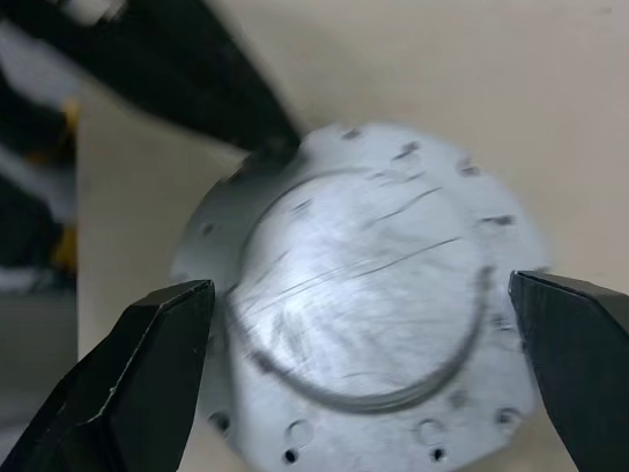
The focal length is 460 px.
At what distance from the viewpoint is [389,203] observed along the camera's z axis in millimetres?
103

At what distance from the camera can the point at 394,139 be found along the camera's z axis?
0.351 feet

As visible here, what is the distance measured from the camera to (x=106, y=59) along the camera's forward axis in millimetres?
96

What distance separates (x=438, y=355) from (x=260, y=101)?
69 mm

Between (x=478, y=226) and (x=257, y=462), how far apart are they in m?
0.065

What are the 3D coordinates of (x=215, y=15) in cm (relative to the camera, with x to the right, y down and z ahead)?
(-2.2, -5.0, 10.3)

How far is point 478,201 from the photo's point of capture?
9.8 cm

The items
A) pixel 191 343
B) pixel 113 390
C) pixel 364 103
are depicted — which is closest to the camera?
pixel 113 390

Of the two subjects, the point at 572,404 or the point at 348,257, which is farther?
the point at 348,257

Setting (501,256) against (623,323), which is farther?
(501,256)

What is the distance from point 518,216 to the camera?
0.326 feet

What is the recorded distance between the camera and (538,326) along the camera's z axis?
0.291ft

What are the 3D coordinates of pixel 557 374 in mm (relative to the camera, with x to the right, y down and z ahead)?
(45, 25, 82)

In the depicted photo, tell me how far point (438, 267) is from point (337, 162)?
0.033m

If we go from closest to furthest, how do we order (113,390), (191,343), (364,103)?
1. (113,390)
2. (191,343)
3. (364,103)

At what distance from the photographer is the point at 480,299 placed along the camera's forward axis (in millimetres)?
98

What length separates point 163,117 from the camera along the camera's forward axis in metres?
0.101

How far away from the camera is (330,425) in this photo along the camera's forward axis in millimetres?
88

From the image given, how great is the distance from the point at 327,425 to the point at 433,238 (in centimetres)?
4.6

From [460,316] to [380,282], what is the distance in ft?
0.060

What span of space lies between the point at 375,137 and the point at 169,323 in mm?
63

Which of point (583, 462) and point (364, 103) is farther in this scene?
point (364, 103)

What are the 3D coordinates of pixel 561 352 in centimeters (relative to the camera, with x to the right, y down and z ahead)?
(4.5, 2.1, 8.2)
